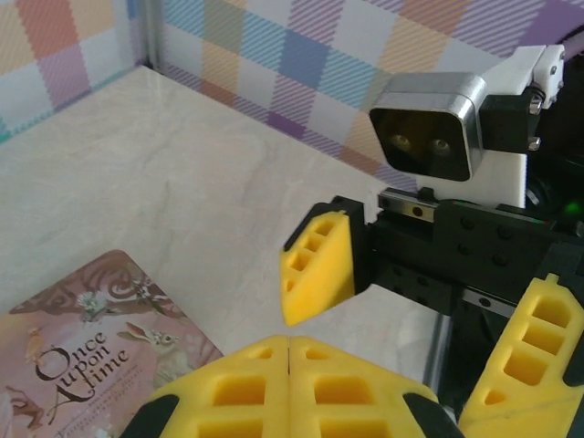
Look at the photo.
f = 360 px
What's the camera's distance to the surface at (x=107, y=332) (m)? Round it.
Approx. 0.33 m.

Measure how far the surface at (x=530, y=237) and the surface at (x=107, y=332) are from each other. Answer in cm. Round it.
Approx. 34 cm.

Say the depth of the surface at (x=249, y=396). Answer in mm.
Approx. 72 mm.

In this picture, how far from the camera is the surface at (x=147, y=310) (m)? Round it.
Approx. 0.35 m.

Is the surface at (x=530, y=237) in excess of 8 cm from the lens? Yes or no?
Yes.

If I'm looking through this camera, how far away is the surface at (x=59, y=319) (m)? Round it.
Approx. 0.33 m.

